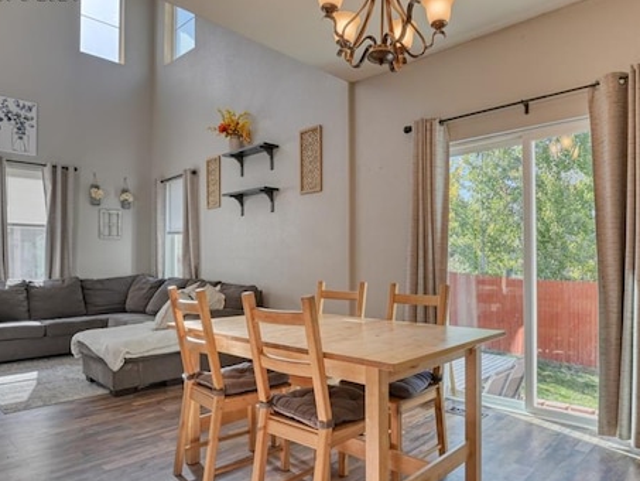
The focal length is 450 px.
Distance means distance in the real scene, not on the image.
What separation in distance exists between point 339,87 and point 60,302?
4217mm

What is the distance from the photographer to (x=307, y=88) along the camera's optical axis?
181 inches

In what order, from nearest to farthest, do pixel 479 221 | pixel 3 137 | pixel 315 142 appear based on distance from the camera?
pixel 479 221 < pixel 315 142 < pixel 3 137

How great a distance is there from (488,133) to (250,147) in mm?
2732

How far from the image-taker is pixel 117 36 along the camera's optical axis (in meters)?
7.05

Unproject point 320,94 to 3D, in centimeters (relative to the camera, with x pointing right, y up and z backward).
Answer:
(2, 144, -446)

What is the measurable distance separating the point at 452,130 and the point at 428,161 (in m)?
0.30

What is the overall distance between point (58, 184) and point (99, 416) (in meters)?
4.01

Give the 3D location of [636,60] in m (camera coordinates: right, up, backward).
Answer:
(1.88, 1.07, -2.54)

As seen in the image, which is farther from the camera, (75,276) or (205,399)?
(75,276)

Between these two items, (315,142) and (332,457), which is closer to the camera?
(332,457)

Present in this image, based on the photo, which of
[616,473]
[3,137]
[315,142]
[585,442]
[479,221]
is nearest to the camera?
[616,473]

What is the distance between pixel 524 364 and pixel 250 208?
3.41 meters

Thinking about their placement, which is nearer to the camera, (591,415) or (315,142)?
(591,415)

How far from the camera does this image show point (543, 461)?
2.27m

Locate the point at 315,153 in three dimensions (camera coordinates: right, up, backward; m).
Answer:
(-0.03, 0.85, -4.45)

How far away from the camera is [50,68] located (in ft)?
20.7

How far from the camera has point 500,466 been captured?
2247mm

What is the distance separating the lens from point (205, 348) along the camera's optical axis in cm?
216

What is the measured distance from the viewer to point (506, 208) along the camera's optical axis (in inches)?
126

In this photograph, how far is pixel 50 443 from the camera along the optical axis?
2.78 meters

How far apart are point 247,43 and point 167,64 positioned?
2.12 metres

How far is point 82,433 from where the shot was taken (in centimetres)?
292
